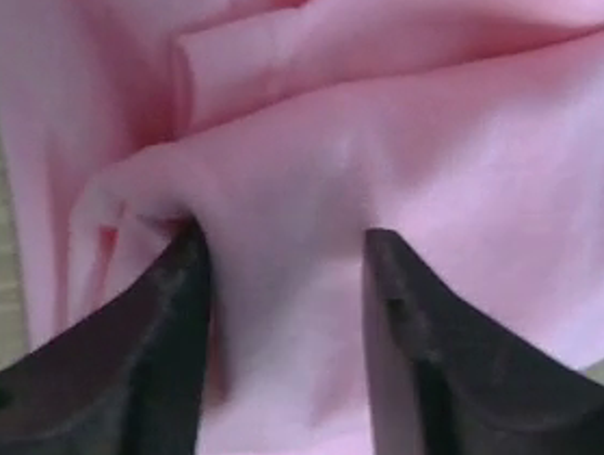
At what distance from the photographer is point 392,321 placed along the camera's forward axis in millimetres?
100

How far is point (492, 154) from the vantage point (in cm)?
16.9

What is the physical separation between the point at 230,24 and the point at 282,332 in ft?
0.180

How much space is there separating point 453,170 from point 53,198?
0.249 ft

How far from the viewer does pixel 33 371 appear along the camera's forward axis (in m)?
0.085

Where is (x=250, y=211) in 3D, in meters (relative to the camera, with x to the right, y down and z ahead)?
(-0.009, -0.003, 0.141)

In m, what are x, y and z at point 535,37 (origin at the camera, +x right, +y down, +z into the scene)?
(0.052, -0.043, 0.187)

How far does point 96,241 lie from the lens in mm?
156

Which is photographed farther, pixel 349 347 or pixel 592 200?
pixel 592 200

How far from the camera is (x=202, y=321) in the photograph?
0.384 feet

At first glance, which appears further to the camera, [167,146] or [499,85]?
[499,85]

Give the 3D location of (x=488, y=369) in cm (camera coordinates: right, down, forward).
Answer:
(1.8, 1.3, 8.4)

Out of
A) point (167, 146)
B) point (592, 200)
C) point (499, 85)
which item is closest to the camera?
point (167, 146)

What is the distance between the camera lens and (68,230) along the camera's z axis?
0.162 metres

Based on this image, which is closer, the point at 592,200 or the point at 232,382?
the point at 232,382

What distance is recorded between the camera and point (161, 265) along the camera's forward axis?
122 millimetres

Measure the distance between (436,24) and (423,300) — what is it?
85mm

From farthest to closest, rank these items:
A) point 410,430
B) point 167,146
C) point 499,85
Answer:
point 499,85
point 167,146
point 410,430

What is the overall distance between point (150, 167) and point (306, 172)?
2.6 centimetres

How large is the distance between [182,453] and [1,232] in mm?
85

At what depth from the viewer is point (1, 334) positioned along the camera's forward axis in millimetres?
188

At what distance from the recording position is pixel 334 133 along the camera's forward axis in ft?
0.493

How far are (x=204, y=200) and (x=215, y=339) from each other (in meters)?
0.023
